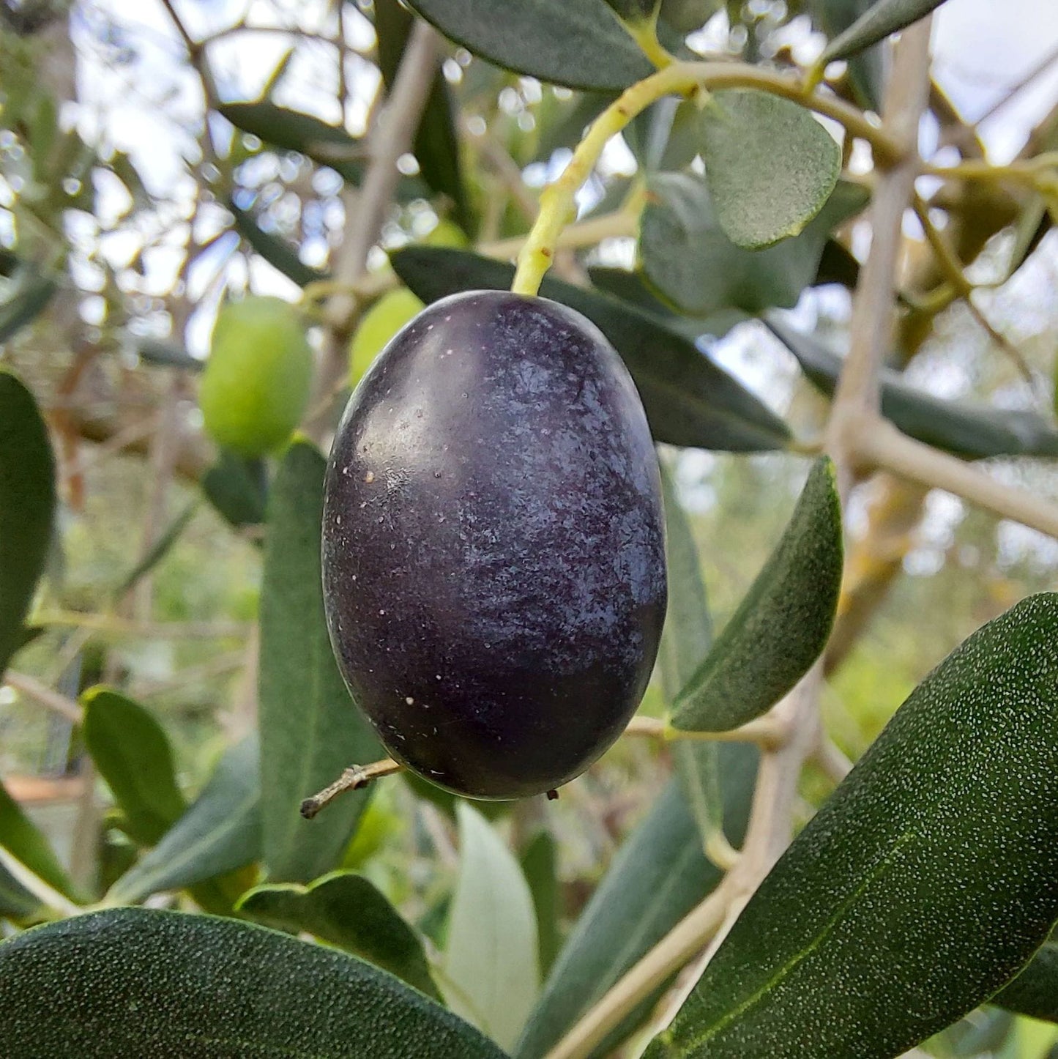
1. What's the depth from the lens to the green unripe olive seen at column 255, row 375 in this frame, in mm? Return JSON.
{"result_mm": 160}
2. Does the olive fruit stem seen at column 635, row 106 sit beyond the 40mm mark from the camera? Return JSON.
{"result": true}
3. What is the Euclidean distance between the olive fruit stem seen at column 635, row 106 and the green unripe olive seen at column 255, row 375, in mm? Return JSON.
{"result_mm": 79}
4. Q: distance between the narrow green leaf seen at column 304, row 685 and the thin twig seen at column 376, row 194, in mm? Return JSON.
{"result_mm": 71}
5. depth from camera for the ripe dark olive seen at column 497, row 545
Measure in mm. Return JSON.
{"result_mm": 80}
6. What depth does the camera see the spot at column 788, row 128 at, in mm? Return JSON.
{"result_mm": 90}
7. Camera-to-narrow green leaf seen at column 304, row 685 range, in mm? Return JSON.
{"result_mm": 111}
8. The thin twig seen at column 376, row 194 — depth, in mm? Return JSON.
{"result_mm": 163}
